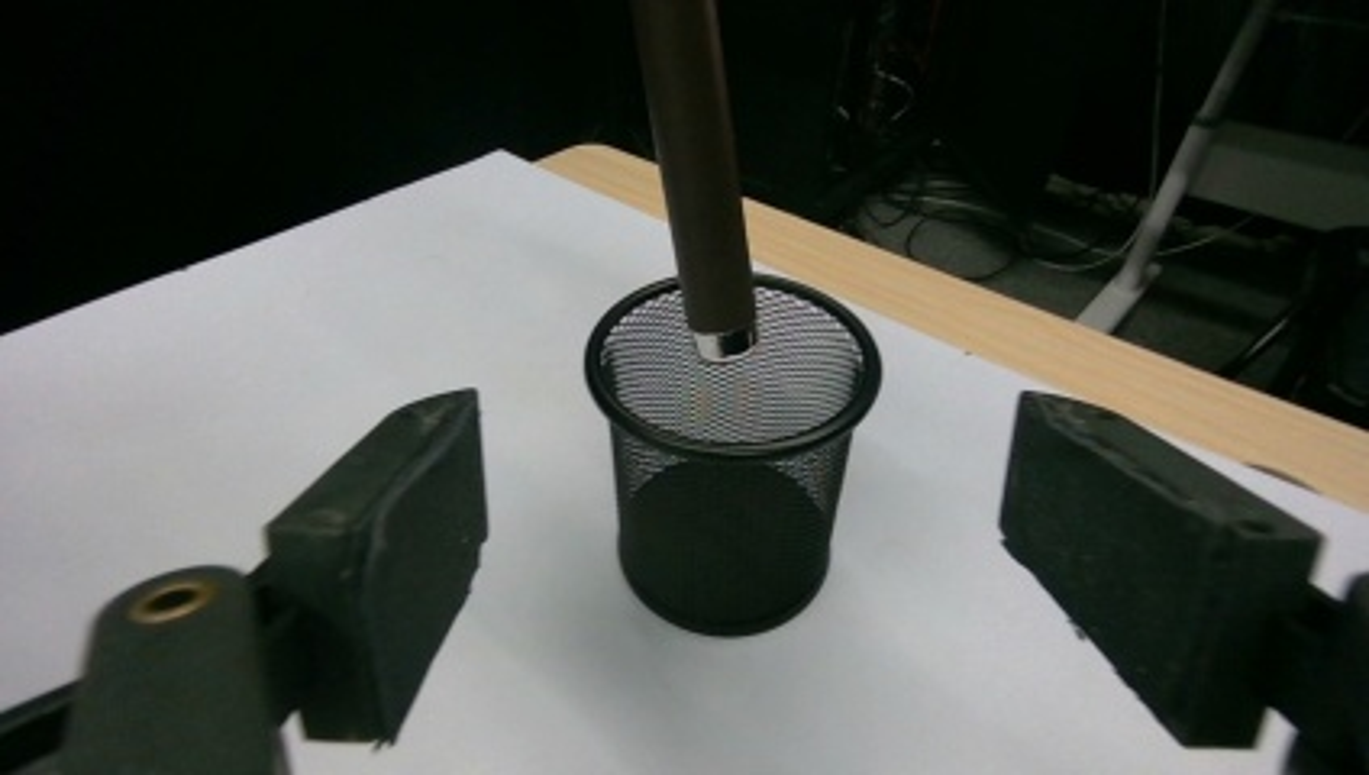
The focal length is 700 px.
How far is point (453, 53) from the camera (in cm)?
104.2
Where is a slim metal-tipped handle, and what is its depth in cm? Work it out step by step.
Pixel: (676, 121)
Edge pixels: (661, 183), (738, 171)
Size in pixels = sqrt((738 - 661)^2 + (183 - 171)^2) = 78 px
Real size: about 1.8 cm
Distance from the camera = focal length * real size / size in pixels = 700 * 1.8 / 78 = 16.2 cm
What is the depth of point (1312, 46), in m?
1.30
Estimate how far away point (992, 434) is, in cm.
32.3
